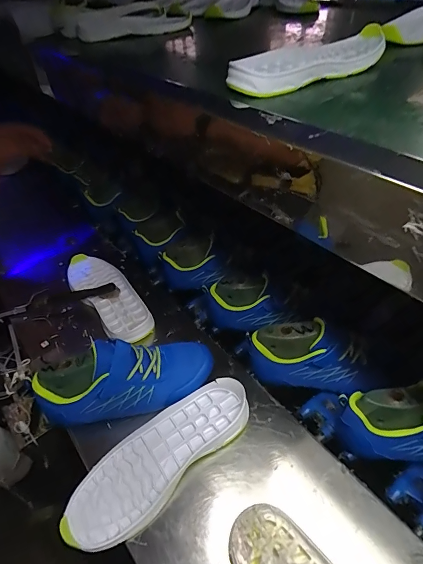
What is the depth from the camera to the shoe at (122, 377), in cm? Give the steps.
Opposite edges: (33, 392), (213, 361)
Actual size across the view ≈ 24.6 cm
Size in the image = √((213 - 33)² + (392 - 361)²) = 183 px
Focal length ≈ 360 px
Distance = focal length · actual size / size in the image = 360 · 24.6 / 183 = 48.4 cm
